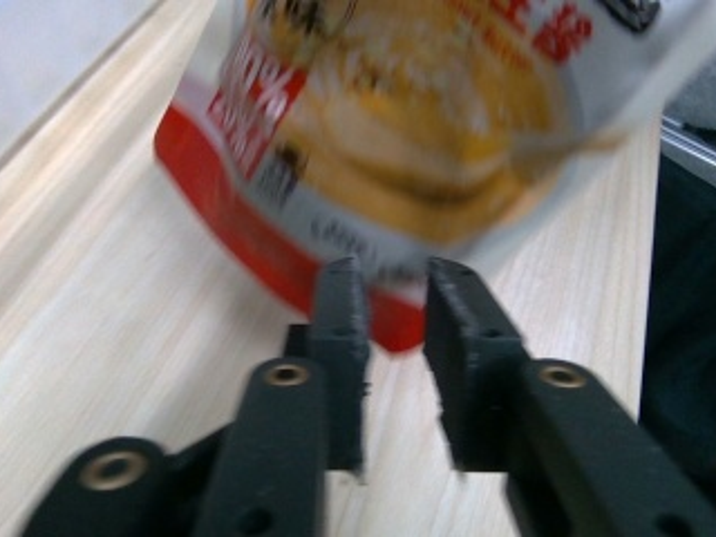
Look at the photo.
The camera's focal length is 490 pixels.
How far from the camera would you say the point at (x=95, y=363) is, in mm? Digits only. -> 137
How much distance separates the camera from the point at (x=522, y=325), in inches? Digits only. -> 6.7
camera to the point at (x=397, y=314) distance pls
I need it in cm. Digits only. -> 11.7
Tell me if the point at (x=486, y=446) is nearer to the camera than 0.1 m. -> Yes.
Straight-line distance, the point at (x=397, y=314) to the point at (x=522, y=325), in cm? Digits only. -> 7.3
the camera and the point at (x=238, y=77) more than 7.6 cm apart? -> Yes.
